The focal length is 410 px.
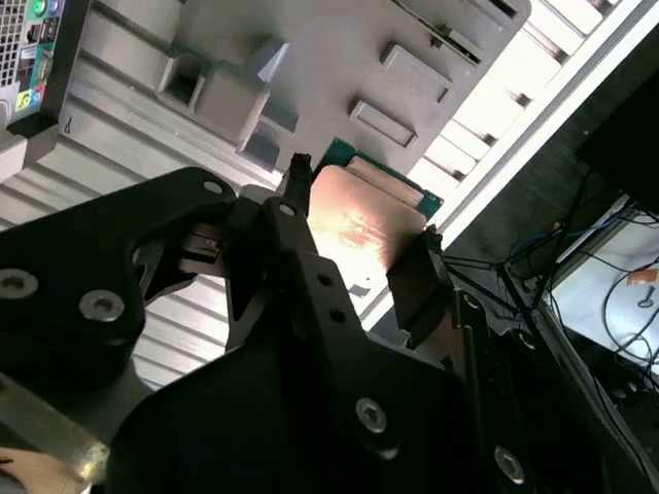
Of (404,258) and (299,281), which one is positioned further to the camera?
(404,258)

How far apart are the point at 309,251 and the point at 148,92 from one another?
0.305 meters

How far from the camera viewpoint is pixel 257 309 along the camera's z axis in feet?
0.309

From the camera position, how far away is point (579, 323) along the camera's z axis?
1.416 meters

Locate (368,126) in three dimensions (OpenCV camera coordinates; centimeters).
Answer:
(3.3, -9.7, 33.2)

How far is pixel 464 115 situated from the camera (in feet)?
1.117

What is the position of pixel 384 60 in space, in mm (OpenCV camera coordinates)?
(43, -139, 306)

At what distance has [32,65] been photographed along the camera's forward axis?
0.312 m

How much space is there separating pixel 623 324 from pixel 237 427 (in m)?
1.729

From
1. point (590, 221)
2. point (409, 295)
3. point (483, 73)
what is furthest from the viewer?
point (590, 221)

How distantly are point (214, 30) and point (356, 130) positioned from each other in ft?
0.433

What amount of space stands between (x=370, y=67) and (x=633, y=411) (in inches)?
80.97

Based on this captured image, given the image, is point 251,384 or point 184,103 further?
point 184,103

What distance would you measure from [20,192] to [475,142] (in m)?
0.425

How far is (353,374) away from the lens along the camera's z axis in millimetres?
68

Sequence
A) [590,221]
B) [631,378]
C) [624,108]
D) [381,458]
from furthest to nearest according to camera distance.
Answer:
1. [631,378]
2. [590,221]
3. [624,108]
4. [381,458]

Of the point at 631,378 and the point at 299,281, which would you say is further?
the point at 631,378

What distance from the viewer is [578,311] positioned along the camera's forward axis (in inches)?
54.30

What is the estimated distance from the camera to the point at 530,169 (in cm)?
127.1

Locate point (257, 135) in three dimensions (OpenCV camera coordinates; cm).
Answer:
(-5.9, -9.3, 34.7)

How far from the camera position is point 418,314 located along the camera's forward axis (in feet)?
0.430

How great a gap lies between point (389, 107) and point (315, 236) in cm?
22.1

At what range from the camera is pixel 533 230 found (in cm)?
138.9
